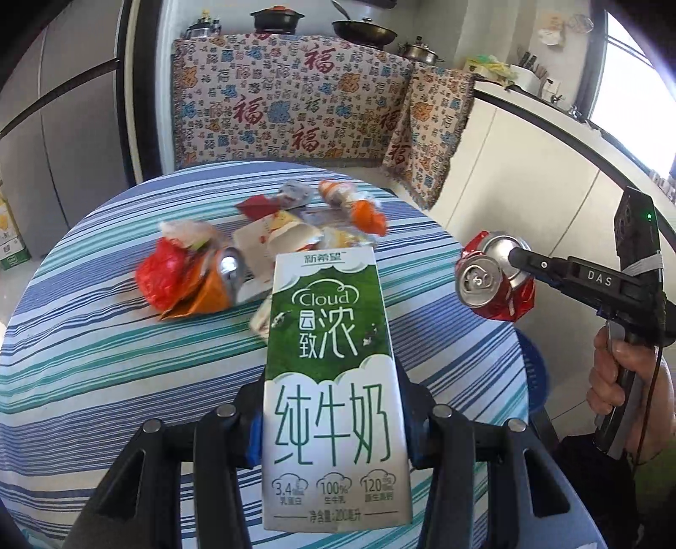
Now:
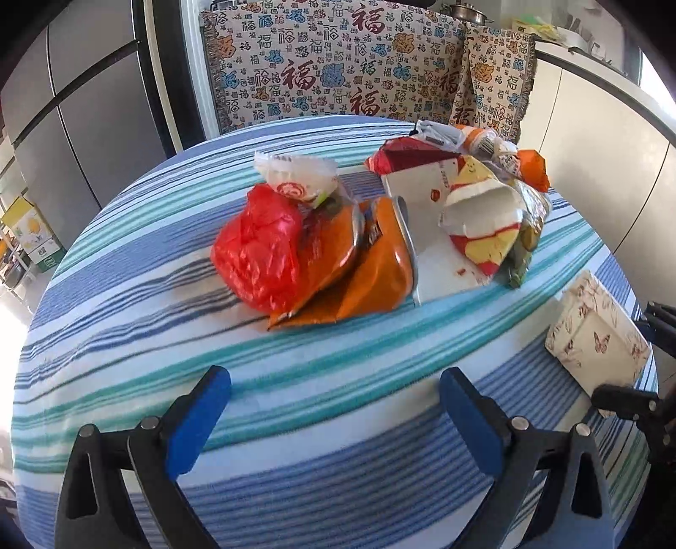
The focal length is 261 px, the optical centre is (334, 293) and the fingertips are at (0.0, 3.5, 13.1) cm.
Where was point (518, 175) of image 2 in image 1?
[352, 219]
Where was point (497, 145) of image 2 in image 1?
[346, 196]
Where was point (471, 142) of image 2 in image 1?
[326, 194]
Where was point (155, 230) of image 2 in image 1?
[109, 253]
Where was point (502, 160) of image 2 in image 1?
[347, 208]
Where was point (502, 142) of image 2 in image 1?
[352, 193]
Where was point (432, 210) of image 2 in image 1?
[261, 249]
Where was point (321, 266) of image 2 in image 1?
[186, 286]
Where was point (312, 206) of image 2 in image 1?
[193, 250]
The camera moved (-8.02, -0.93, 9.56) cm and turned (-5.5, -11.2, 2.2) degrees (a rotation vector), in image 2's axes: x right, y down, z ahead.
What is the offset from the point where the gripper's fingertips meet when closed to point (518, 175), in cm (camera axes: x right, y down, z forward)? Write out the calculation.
Same point in image 1: (352, 219)
Lens distortion: too large to triangulate
Depth by eye ≈ 15.2 cm
Right of the camera ≈ 14.6 cm
Down from the camera ≈ -9.4 cm
Offset = (right, down, depth) − fingertips = (14.6, -9.4, 15.2) − (0.0, 3.5, 13.1) = (14.6, -12.9, 2.1) cm
Would the fingertips close on that exact spot? no
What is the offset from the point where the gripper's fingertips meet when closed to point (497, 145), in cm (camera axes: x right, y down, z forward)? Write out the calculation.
Same point in image 1: (346, 196)
Lens distortion: too large to triangulate
Depth by eye ≈ 16.4 cm
Right of the camera ≈ 14.0 cm
Down from the camera ≈ -12.8 cm
Offset = (right, down, depth) − fingertips = (14.0, -12.8, 16.4) − (0.0, 3.5, 13.1) = (14.0, -16.3, 3.3) cm
Would the fingertips close on that exact spot? no
